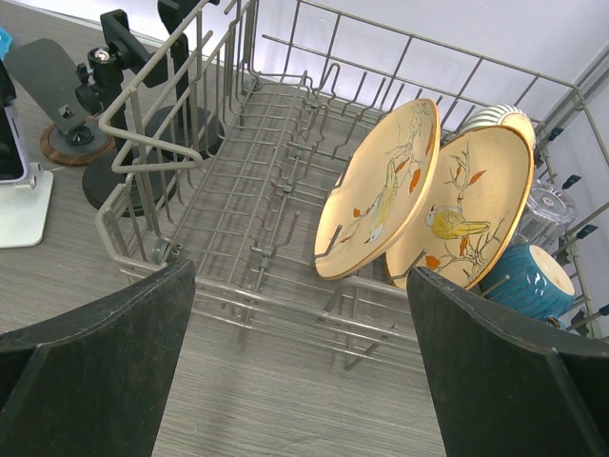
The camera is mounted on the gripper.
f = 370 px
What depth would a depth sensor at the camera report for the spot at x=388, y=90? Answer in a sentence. Measured from the camera, the spot at x=388, y=90 is 65.0 centimeters away.
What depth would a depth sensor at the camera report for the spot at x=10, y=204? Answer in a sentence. Measured from the camera, the spot at x=10, y=204 is 41.7 centimeters away.
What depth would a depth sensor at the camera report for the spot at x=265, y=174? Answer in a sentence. Measured from the camera, the spot at x=265, y=174 is 53.2 centimeters away.
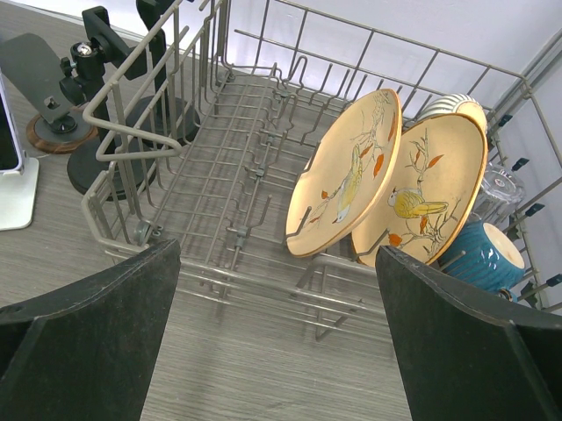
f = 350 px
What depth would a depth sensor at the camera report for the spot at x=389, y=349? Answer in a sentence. Measured from the camera, the spot at x=389, y=349 is 40.7 centimeters away.
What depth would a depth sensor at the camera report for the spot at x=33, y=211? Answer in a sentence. Measured from the camera, the spot at x=33, y=211 is 41.0 centimeters away.
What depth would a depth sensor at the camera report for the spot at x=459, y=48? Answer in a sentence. Measured from the camera, the spot at x=459, y=48 is 60.9 centimeters away.
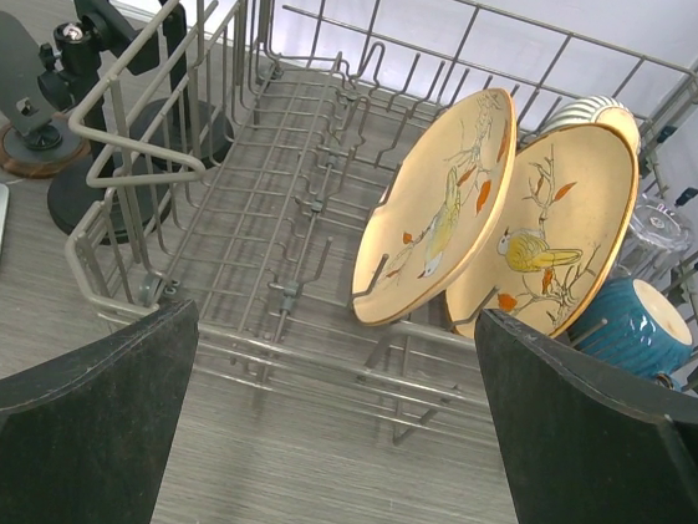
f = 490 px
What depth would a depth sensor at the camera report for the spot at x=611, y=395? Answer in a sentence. Measured from the camera, the spot at x=611, y=395 is 7.9 centimeters away.
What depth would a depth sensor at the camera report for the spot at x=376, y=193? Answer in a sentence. Measured from the camera, the spot at x=376, y=193 is 55.4 centimeters away.
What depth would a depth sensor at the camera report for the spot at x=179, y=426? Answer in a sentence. Measured from the camera, the spot at x=179, y=426 is 36.8 centimeters away.
